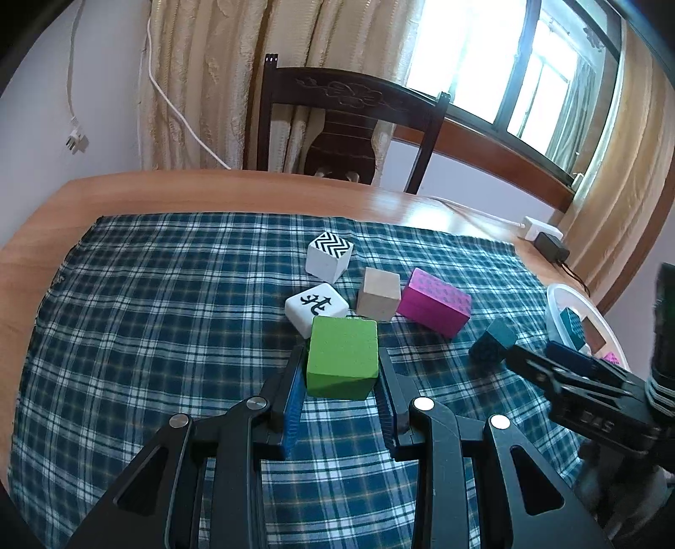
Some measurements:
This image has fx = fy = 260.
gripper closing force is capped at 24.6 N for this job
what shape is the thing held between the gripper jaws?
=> a cube
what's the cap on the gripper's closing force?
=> the closing force is capped at 24.6 N.
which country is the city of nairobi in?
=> nairobi is in kenya.
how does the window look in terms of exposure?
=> very bright, mostly blown out
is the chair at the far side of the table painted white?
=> no, it's dark brown
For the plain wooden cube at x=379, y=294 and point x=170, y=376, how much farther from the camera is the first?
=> Approximately 56 mm.
